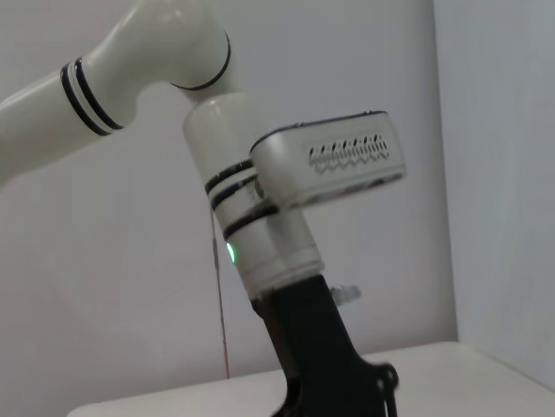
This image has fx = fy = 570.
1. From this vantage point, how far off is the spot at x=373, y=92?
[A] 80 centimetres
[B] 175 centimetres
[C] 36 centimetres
[A]
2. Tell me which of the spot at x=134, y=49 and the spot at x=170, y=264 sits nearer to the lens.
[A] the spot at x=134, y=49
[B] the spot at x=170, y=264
[A]
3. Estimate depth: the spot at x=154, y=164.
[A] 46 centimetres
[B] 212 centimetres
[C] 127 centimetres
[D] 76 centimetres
[D]
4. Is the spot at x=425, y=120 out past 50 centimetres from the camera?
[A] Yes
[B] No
[A]
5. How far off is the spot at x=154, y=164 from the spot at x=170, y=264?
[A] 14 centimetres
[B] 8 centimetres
[A]
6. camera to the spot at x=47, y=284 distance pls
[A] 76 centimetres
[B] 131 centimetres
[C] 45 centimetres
[A]
